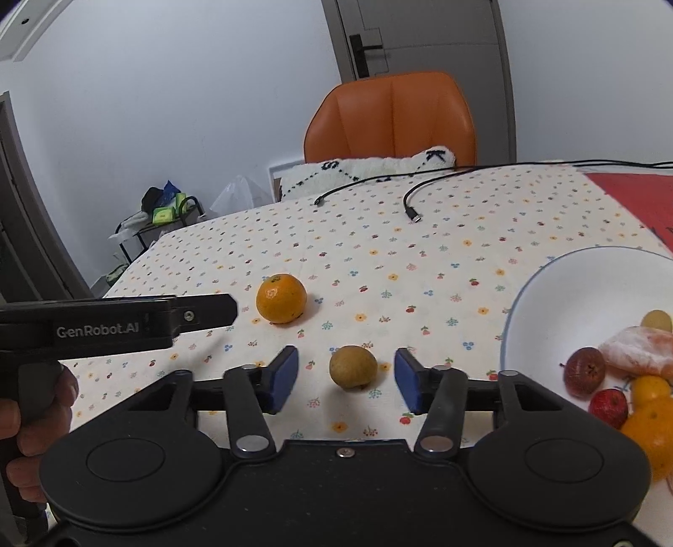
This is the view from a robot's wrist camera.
### Suppose the plate at (589,293) and a cup placed at the exact middle of the image trade positions. Which way does the plate at (589,293) travel, left or right?
Left

### If you swept your gaze across the photo from one side edge to the other, which edge, right or left, should you start from to reach the plate at (589,293) as early as possible?
Right

